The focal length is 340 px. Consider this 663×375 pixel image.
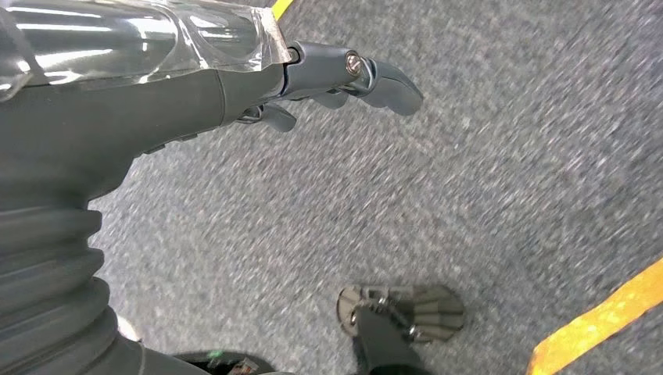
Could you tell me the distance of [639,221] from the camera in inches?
14.67

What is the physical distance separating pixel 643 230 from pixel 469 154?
0.202 m

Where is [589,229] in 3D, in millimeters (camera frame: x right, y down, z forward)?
(297, 45, 385)

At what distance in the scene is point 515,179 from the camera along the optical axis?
16.14 inches

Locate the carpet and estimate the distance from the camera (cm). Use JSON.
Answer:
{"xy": [469, 172], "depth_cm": 42.9}

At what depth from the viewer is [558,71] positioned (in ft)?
1.298

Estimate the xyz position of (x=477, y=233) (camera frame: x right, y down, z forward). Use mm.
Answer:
(184, 54, 426)

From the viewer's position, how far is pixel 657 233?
0.370 m

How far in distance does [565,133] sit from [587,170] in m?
0.048

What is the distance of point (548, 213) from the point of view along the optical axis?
1.305ft

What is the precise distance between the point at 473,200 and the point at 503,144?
0.252 ft

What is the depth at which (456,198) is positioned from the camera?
435 mm

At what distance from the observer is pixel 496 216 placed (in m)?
0.418

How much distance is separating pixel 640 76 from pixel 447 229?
27.0 centimetres

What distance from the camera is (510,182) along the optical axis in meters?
0.412
